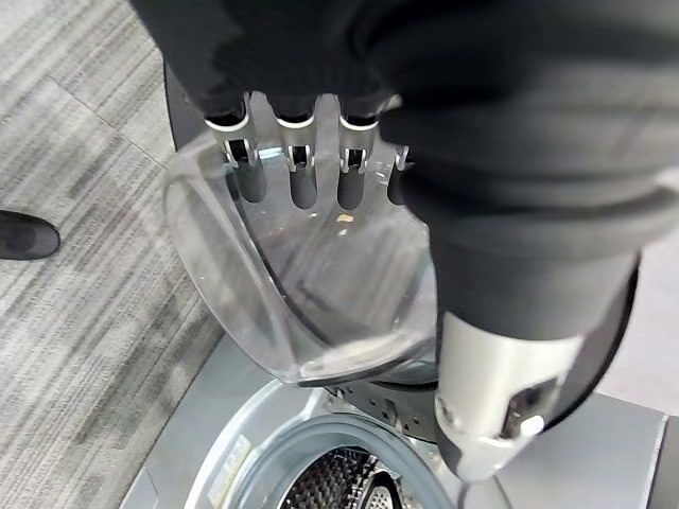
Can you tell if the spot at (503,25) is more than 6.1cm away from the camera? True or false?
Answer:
false
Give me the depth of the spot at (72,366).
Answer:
~50.5cm
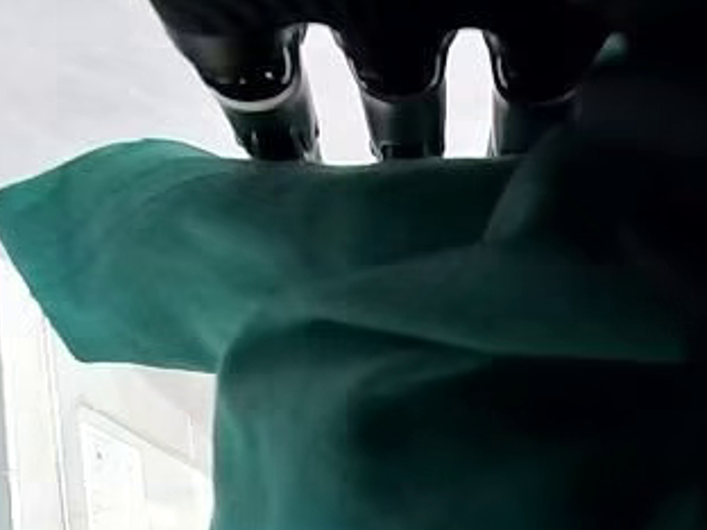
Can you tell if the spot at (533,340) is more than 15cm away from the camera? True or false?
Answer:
false
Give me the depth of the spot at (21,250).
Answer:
~17.6cm
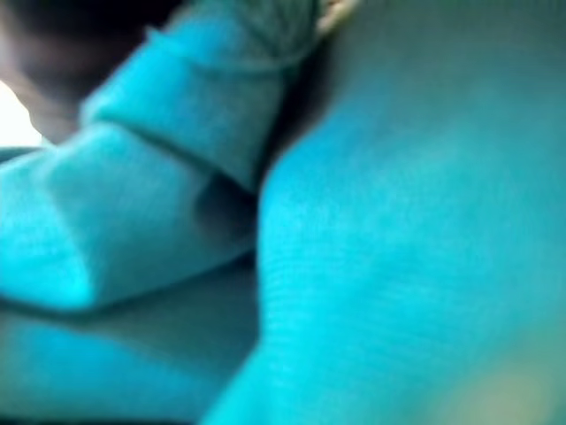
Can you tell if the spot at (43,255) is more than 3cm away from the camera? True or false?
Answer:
true
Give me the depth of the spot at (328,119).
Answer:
~7.4cm
